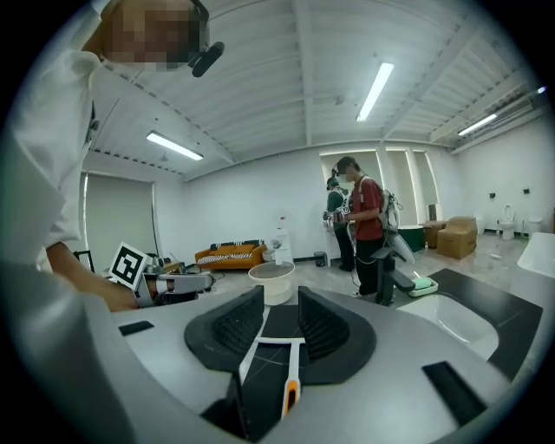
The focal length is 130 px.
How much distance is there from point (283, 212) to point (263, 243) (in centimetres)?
91.0

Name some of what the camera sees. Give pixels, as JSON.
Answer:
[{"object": "squeegee", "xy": [295, 365]}]

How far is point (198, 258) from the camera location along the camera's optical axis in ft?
9.377

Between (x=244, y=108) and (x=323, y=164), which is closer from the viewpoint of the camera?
(x=244, y=108)

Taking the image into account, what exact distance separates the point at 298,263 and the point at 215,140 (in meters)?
3.285

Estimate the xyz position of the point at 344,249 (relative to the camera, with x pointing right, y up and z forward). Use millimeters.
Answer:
(1118, -467, 2107)

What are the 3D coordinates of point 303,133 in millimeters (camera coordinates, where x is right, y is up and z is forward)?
(530, 1969, 2565)

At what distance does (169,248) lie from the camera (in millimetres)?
2864

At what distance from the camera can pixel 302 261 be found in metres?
3.064

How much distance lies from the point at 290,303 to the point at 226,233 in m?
2.538

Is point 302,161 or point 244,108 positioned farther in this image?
point 302,161

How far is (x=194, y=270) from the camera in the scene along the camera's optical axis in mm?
2985

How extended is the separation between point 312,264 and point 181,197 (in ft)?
13.618

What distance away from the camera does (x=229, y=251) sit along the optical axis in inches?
121.05

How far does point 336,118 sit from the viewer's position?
6.703 ft

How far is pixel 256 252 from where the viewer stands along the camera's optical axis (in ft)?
8.939

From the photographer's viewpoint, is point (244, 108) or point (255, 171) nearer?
point (244, 108)

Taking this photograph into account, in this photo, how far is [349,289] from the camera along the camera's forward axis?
1.633 m
